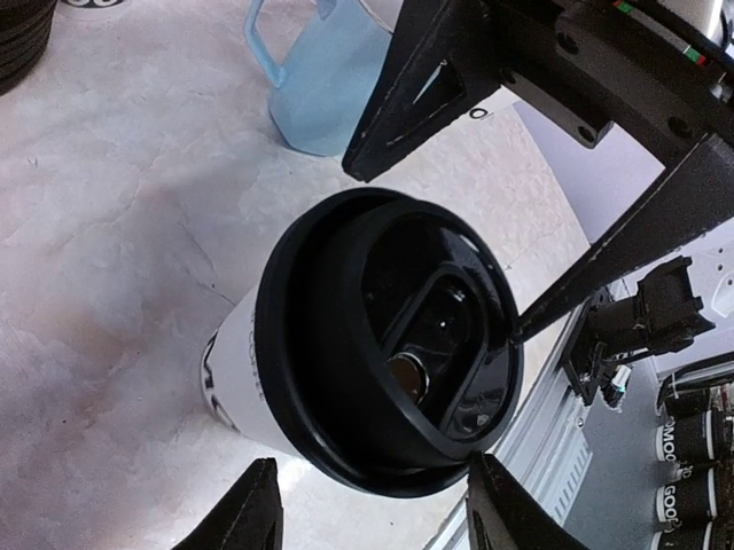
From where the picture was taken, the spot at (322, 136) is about 23 cm away.
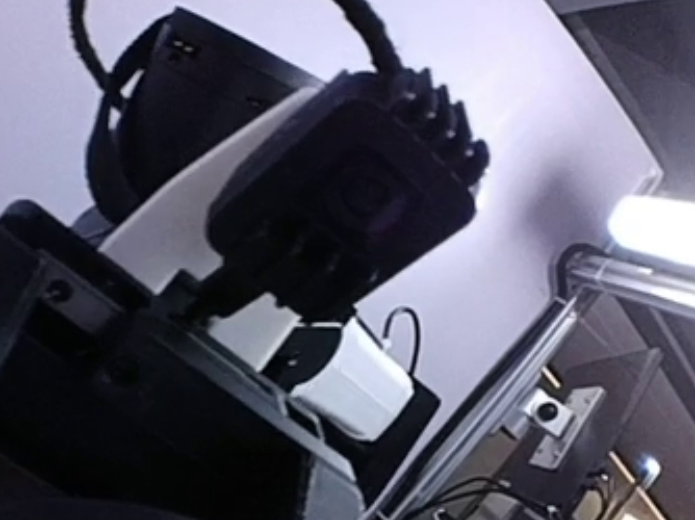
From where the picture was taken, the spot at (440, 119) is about 13 cm away.
